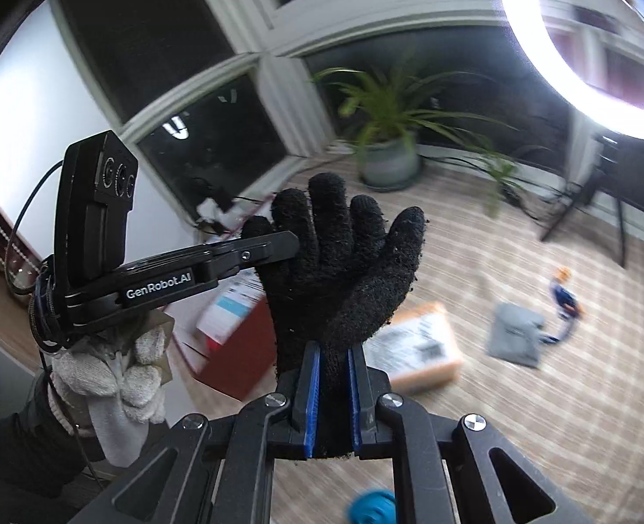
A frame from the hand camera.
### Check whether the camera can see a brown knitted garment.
No

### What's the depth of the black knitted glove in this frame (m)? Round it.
~0.16 meters

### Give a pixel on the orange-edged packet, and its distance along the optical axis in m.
(419, 351), 0.26 meters

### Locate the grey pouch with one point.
(514, 332)

